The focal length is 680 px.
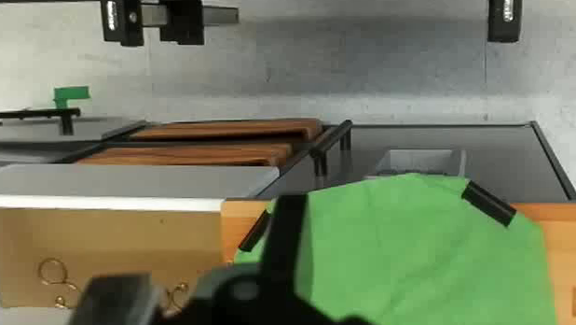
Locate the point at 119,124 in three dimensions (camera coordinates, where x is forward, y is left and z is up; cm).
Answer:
(122.8, 28.3, 6.6)

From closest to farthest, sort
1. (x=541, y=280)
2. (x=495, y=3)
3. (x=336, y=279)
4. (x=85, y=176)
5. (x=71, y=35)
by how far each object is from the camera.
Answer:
(x=495, y=3), (x=541, y=280), (x=336, y=279), (x=85, y=176), (x=71, y=35)

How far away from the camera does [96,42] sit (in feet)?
4.258

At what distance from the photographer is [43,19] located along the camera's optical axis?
1.318m

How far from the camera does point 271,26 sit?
1.204 metres

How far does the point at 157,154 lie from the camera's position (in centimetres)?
93.8

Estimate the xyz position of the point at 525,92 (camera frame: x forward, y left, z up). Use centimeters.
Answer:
(112.0, -40.4, 11.8)

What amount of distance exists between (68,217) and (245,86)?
46.9 centimetres

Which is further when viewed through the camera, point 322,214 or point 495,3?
point 322,214

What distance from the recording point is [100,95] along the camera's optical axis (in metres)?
1.314

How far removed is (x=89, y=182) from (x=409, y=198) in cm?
35.3

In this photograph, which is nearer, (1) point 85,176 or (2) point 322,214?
(2) point 322,214

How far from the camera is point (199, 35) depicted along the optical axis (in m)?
0.605

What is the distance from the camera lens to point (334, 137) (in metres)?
0.961

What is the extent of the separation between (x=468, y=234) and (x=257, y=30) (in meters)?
0.701

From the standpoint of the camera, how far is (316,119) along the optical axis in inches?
47.76

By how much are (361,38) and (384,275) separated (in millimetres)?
607

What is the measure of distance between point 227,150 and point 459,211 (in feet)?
1.304

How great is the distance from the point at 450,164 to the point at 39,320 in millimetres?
544

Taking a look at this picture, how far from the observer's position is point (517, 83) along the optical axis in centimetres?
112.0

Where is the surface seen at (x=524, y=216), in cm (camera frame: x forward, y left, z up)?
(60.0, -21.4, -4.9)

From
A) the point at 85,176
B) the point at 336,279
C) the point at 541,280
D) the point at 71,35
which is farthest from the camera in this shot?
the point at 71,35

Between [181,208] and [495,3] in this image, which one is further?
[181,208]
